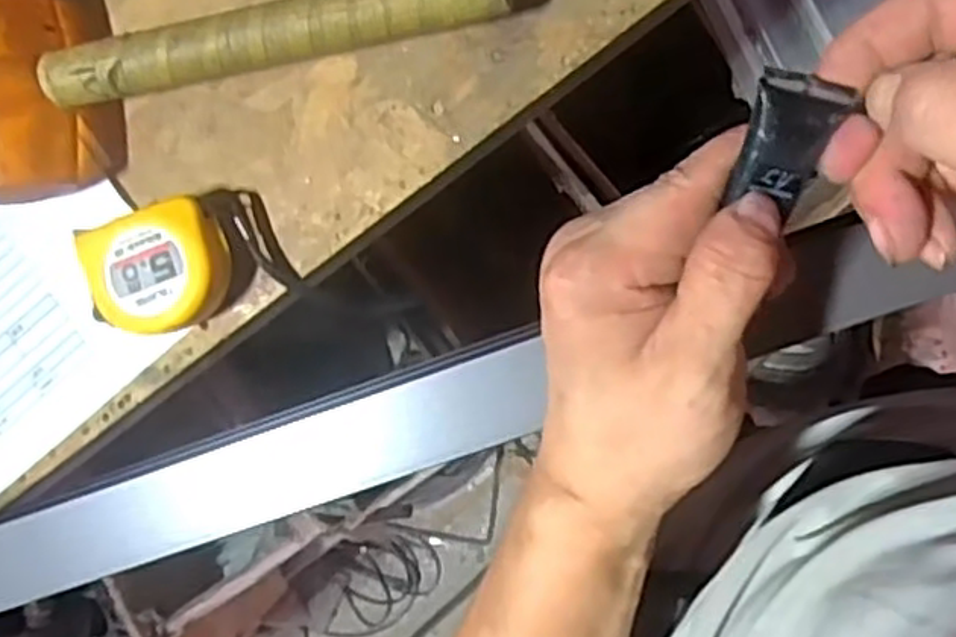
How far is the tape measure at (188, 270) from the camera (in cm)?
45.6
